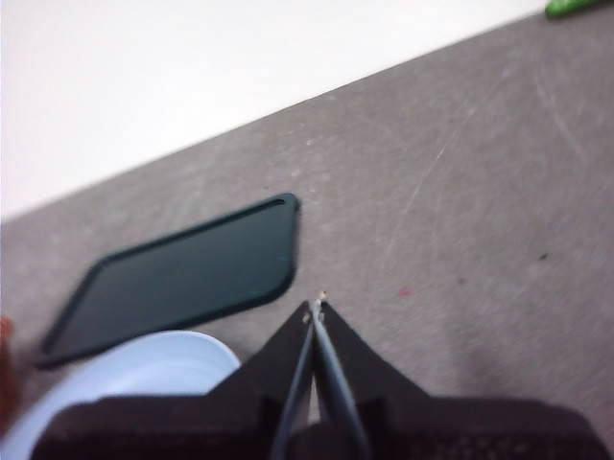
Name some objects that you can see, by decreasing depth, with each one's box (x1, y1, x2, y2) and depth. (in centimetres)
- dark green tray: [36, 194, 298, 368], 40.6 cm
- brown object: [0, 316, 18, 435], 36.1 cm
- light blue plate: [0, 331, 240, 460], 32.8 cm

